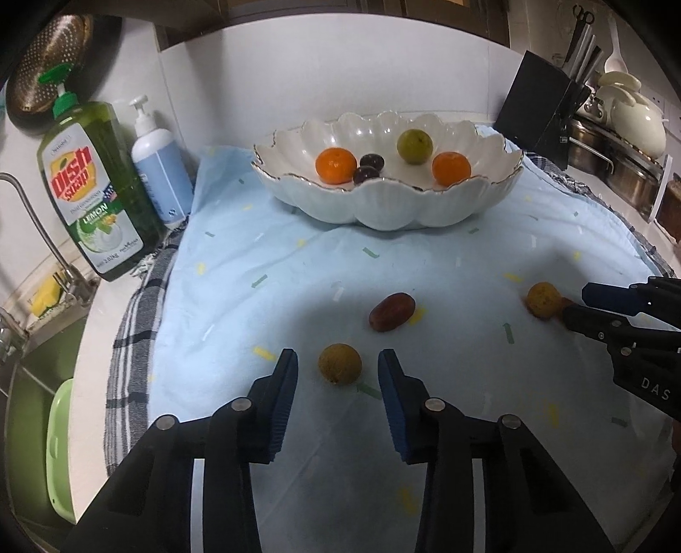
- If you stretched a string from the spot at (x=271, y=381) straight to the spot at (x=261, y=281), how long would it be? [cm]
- 11.5 cm.
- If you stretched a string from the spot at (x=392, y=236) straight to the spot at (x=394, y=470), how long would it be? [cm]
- 17.5 cm.
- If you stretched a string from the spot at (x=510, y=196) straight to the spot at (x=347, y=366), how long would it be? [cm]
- 28.1 cm.
